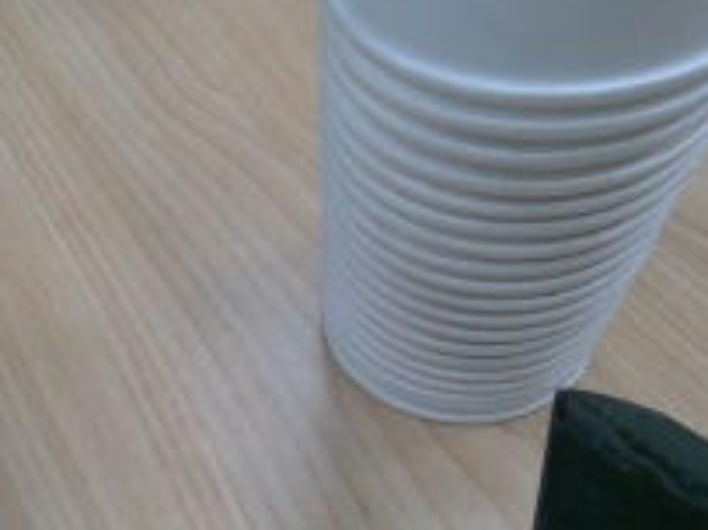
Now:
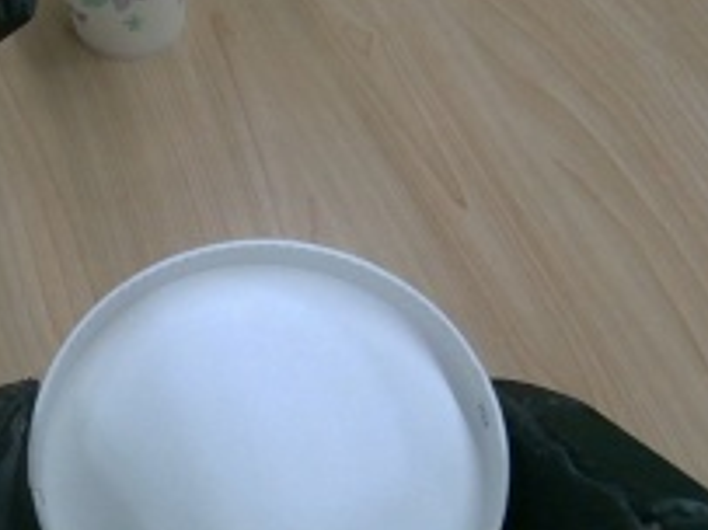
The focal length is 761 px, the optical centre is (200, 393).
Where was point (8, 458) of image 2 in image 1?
on the gripper
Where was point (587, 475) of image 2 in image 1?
on the gripper
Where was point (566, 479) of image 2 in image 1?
on the gripper
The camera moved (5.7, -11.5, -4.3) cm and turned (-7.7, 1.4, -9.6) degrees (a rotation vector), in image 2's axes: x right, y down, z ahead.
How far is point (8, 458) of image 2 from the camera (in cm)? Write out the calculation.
Same point in image 1: it moves with the camera, so can't triangulate
Estimated depth ~ 7.9 cm
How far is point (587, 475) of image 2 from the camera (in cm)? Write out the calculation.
Same point in image 1: it moves with the camera, so can't triangulate
Estimated depth ~ 7.5 cm
